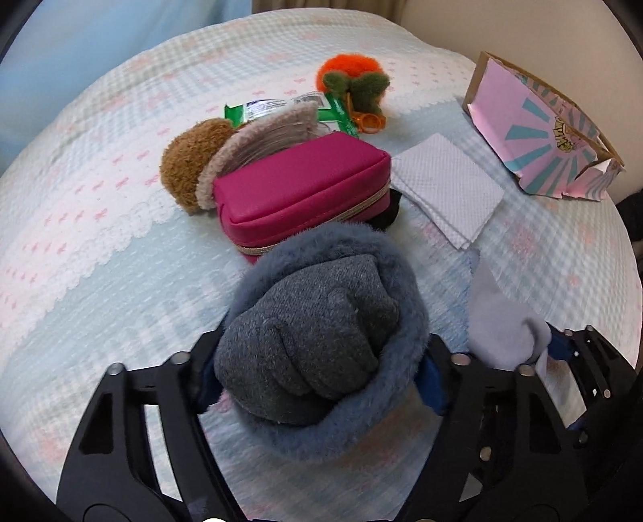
Q: What depth does the camera see the pink pouch located at x=302, y=197 at?
A: around 12.1 centimeters
Q: Estimate depth: the rolled grey sock located at x=321, y=341.
A: around 7.0 centimeters
Q: What depth does the camera see the surface at x=318, y=185 at?
A: around 12.4 centimeters
Q: distance from the pink pouch located at x=302, y=197 to the surface at x=295, y=395?
A: around 8.9 centimeters
Q: is the surface at x=502, y=221 nearer to camera compared to the surface at x=311, y=75
A: yep
Q: What's the depth to the surface at x=502, y=87?
A: around 17.7 centimeters
